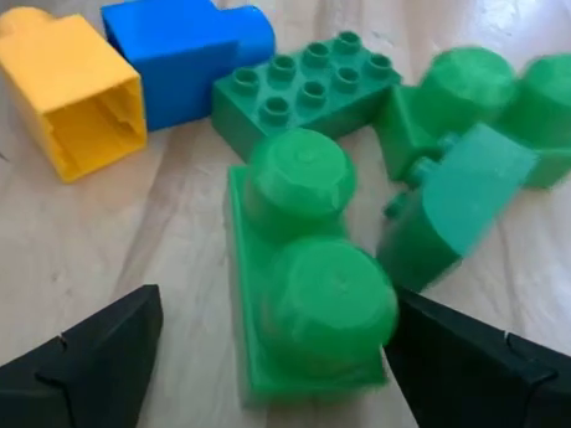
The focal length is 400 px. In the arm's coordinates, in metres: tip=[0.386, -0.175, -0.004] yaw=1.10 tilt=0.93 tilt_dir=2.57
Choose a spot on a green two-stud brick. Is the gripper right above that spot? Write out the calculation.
Green two-stud brick: pixel (309, 266)
Spot straight below the gripper: (263, 297)
Offset right in the picture ≈ 0.002 m
Offset up in the picture ≈ -0.007 m, ignoring height (the point only appears above the landing spot because of the viewpoint)
Picture right, in the arm's axes = (cos(yaw), sin(yaw)) = (cos(1.10), sin(1.10)) = (0.454, 0.891)
Picture up, in the arm's axes = (-sin(yaw), cos(yaw)) = (-0.891, 0.454)
Move = offset right · picture right + offset up · picture up = 0.002 · (0.454, 0.891) + (-0.007) · (-0.891, 0.454) = (0.007, -0.001) m
New position = tip + move = (0.386, -0.175) + (0.007, -0.001) = (0.393, -0.176) m
Length of the move = √(0.007² + (-0.001)²) = 0.007 m
Lined up (within 0.02 m)? 0.007 < 0.02, so yes
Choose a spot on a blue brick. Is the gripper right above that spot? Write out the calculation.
Blue brick: pixel (188, 44)
Spot straight below the gripper: (263, 297)
Offset right in the picture ≈ -0.026 m
Offset up in the picture ≈ 0.072 m
Picture right, in the arm's axes = (cos(yaw), sin(yaw)) = (cos(1.10), sin(1.10)) = (0.454, 0.891)
Picture up, in the arm's axes = (-sin(yaw), cos(yaw)) = (-0.891, 0.454)
Move = offset right · picture right + offset up · picture up = -0.026 · (0.454, 0.891) + 0.072 · (-0.891, 0.454) = (-0.076, 0.010) m
New position = tip + move = (0.386, -0.175) + (-0.076, 0.010) = (0.310, -0.165) m
Length of the move = √((-0.076)² + 0.010²) = 0.077 m
Lined up (within 0.02 m)? 0.077 ≥ 0.02, so no
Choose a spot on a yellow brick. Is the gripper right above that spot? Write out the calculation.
Yellow brick: pixel (68, 87)
Spot straight below the gripper: (263, 297)
Offset right in the picture ≈ -0.057 m
Offset up in the picture ≈ 0.048 m
Picture right, in the arm's axes = (cos(yaw), sin(yaw)) = (cos(1.10), sin(1.10)) = (0.454, 0.891)
Picture up, in the arm's axes = (-sin(yaw), cos(yaw)) = (-0.891, 0.454)
Move = offset right · picture right + offset up · picture up = -0.057 · (0.454, 0.891) + 0.048 · (-0.891, 0.454) = (-0.069, -0.029) m
New position = tip + move = (0.386, -0.175) + (-0.069, -0.029) = (0.317, -0.204) m
Length of the move = √((-0.069)² + (-0.029)²) = 0.075 m
Lined up (within 0.02 m)? 0.075 ≥ 0.02, so no
